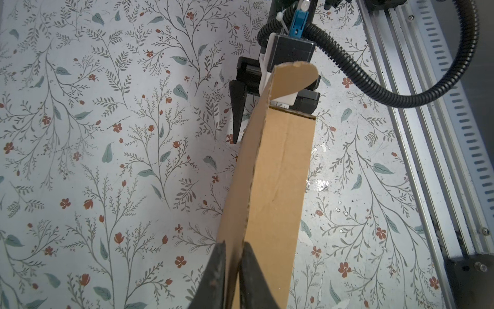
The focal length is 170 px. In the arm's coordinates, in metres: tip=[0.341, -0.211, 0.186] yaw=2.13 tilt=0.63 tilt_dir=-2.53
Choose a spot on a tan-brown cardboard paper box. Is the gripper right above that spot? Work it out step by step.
Tan-brown cardboard paper box: at (278, 151)
Where the gripper would land: (235, 250)
Offset right in the picture: about 0.033 m
Offset up in the picture: about 0.056 m
Picture right, in the arm's axes = (cos(yaw), sin(yaw)) = (cos(2.13), sin(2.13)) = (-0.531, 0.848)
Picture up, in the arm's axes = (-sin(yaw), cos(yaw)) = (-0.848, -0.531)
Move = offset right * picture right + offset up * picture up = 0.033 * (-0.531, 0.848) + 0.056 * (-0.848, -0.531) = (-0.065, -0.002) m
Target = tip + move = (0.341, -0.211) + (-0.065, -0.002) = (0.276, -0.213) m
Distance to move = sqrt((-0.065)^2 + (-0.002)^2) = 0.065 m
Lined up (within 0.02 m)? 0.065 >= 0.02, so no
